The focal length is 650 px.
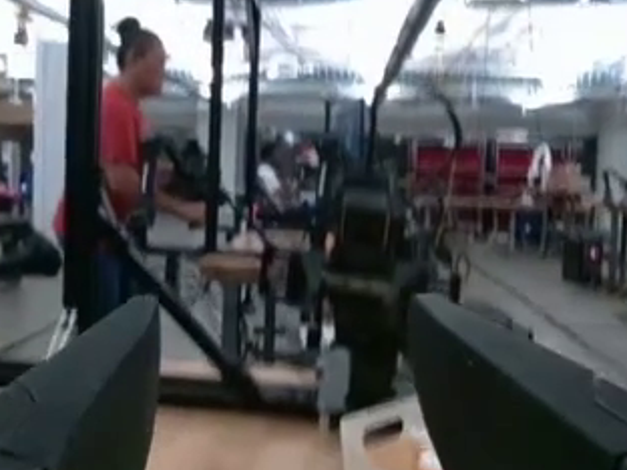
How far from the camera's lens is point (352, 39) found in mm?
5405

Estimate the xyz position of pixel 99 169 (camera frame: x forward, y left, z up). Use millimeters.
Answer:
(767, 261, 80)

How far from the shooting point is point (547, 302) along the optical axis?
505.1 centimetres

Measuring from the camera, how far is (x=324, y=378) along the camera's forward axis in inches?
30.42

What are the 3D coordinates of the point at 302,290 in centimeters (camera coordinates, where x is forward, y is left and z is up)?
(59.2, 1.2, -4.9)

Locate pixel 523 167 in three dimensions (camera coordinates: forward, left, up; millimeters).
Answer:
(5685, -1736, 570)

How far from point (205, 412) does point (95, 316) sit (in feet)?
0.593

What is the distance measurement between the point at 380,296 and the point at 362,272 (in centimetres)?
3.0

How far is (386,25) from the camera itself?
540.5 cm

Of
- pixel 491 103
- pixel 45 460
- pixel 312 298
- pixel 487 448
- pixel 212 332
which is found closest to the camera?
pixel 45 460

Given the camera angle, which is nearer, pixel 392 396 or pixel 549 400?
pixel 549 400

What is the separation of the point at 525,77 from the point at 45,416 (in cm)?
600.3

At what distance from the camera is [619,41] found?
5.621m

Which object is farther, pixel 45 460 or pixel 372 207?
pixel 372 207

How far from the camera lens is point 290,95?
522.6 centimetres

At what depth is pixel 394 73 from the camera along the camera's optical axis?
5.181 meters

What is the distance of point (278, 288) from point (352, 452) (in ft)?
0.543

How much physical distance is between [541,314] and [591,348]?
0.571 meters

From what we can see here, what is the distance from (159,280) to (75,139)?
0.201m

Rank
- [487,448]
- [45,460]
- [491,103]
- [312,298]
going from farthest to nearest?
[491,103] → [312,298] → [487,448] → [45,460]

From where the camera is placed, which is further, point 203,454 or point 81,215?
point 81,215

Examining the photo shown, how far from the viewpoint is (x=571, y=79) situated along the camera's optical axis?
5.665m

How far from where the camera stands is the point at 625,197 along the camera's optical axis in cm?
565.0
